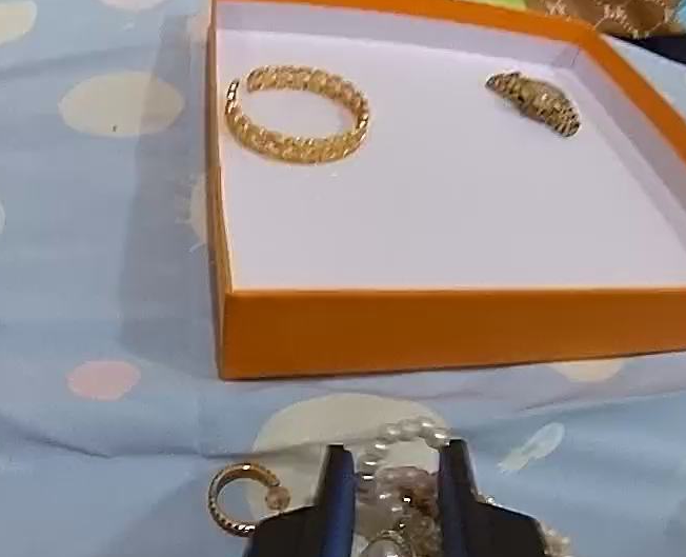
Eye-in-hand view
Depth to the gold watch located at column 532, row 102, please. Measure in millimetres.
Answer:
About 288 mm.
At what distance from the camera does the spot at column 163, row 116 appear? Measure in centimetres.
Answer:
I'd say 24 cm.
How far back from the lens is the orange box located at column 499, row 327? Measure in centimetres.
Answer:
17 cm or so.
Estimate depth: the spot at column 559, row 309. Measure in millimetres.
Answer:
165 mm from the camera.
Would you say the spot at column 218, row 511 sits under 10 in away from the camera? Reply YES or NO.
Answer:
YES
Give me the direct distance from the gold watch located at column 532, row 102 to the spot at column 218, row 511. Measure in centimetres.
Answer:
They're about 23 cm apart.
